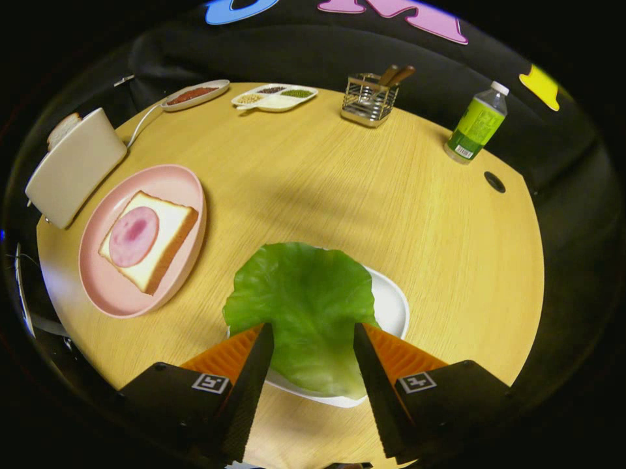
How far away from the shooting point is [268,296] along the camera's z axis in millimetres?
151

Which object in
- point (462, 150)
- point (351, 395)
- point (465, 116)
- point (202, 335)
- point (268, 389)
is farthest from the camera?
point (462, 150)

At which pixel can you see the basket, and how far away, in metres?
(370,101), 0.290 metres

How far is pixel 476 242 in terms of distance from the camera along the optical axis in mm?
224

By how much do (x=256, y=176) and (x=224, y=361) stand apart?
244mm

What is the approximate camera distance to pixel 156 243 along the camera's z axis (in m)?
0.185

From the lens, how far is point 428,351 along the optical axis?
6.29 inches

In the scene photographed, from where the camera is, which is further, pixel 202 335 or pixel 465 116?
pixel 465 116

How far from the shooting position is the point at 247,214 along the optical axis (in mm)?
236

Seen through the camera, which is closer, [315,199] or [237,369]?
[237,369]

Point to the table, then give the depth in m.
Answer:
(319, 189), 0.254 m

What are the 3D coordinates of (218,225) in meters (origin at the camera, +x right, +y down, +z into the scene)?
(-0.108, -0.012, 0.227)

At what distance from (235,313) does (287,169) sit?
0.699 ft

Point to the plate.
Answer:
(104,286)

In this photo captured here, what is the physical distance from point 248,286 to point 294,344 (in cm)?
6.0

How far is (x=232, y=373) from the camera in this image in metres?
0.075

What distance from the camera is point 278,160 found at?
0.919 ft

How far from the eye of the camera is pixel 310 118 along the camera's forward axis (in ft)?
1.128

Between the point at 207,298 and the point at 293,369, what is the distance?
0.387ft

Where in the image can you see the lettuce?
(302, 299)

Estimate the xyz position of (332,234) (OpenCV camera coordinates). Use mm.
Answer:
(20, 0, 225)
